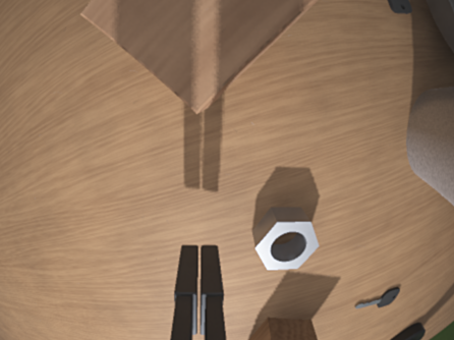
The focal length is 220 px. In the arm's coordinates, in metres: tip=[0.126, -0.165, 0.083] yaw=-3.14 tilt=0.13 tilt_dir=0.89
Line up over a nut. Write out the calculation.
Nut: at (290, 248)
Where the gripper would land: (203, 233)
Offset right in the image ≈ 0.053 m
Offset up in the image ≈ -0.004 m
Image right, in the arm's axes = (cos(yaw), sin(yaw)) = (cos(-3.14), sin(-3.14)) = (-1.000, -0.002)
Image up, in the arm's axes = (-sin(yaw), cos(yaw)) = (0.002, -1.000)
Move = offset right * image right + offset up * image up = 0.053 * (-1.000, -0.002) + (-0.004) * (0.002, -1.000) = (-0.053, 0.004) m
Goal = tip + move = (0.126, -0.165) + (-0.053, 0.004) = (0.073, -0.161) m
Distance to move = sqrt((-0.053)^2 + 0.004^2) = 0.053 m
Lined up before moving (within 0.02 m)? 0.053 >= 0.02, so no
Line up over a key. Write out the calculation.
Key: at (382, 299)
Where the gripper would land: (203, 233)
Offset right in the image ≈ 0.175 m
Offset up in the image ≈ -0.081 m
Image right, in the arm's axes = (cos(yaw), sin(yaw)) = (cos(-3.14), sin(-3.14)) = (-1.000, -0.002)
Image up, in the arm's axes = (-sin(yaw), cos(yaw)) = (0.002, -1.000)
Move = offset right * image right + offset up * image up = 0.175 * (-1.000, -0.002) + (-0.081) * (0.002, -1.000) = (-0.175, 0.081) m
Goal = tip + move = (0.126, -0.165) + (-0.175, 0.081) = (-0.049, -0.084) m
Distance to move = sqrt((-0.175)^2 + 0.081^2) = 0.193 m
Lined up before moving (within 0.02 m)? 0.193 >= 0.02, so no
